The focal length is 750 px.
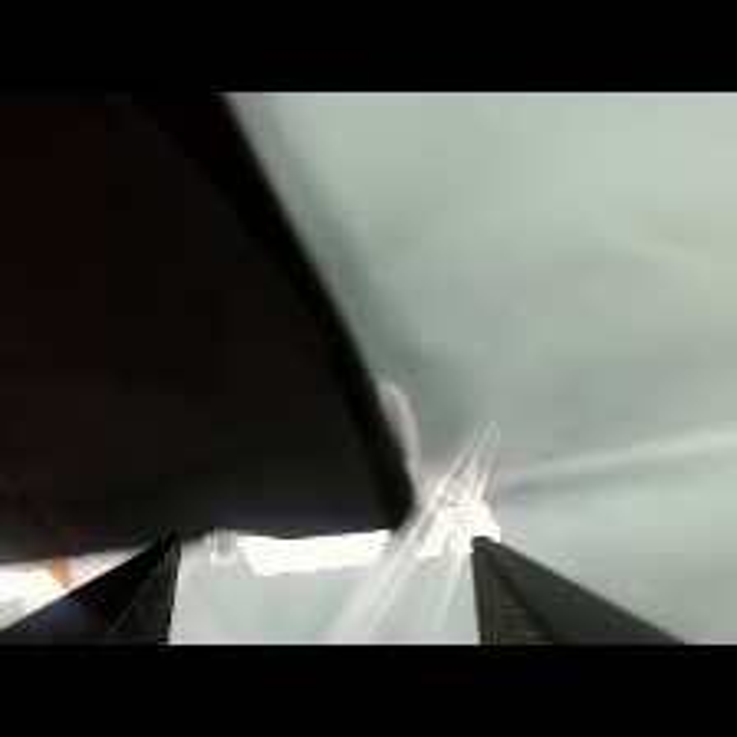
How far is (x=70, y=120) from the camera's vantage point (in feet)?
0.590

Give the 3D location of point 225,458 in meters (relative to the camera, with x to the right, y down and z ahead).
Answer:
(-0.027, 0.014, 0.218)

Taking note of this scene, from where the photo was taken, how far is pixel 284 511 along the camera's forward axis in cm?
21.9

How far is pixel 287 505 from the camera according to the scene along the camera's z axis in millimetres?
216

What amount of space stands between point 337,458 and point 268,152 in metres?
0.079

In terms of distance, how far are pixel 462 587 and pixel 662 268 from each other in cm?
10.2

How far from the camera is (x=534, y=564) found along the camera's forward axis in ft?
0.571

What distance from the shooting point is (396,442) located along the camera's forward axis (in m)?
0.185

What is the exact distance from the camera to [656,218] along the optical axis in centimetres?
13.1

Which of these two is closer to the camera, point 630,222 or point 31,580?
point 630,222

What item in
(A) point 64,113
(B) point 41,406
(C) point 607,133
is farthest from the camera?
(B) point 41,406

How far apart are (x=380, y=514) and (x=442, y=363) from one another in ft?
0.178

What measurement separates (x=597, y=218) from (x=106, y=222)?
11.9cm

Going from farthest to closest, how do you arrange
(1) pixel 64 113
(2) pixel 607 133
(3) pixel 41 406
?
(3) pixel 41 406, (1) pixel 64 113, (2) pixel 607 133

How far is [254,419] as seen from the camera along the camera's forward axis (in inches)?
8.00

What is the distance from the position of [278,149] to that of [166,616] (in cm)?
11.0

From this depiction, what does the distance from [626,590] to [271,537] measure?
10.1 centimetres

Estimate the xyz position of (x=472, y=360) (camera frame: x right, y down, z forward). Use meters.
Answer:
(0.032, -0.010, 0.160)

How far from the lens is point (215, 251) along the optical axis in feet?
0.590

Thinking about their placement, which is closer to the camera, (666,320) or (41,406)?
(666,320)

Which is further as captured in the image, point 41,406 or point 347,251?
point 41,406

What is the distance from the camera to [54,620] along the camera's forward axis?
0.139m

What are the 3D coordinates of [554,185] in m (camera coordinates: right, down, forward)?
(0.042, -0.040, 0.135)
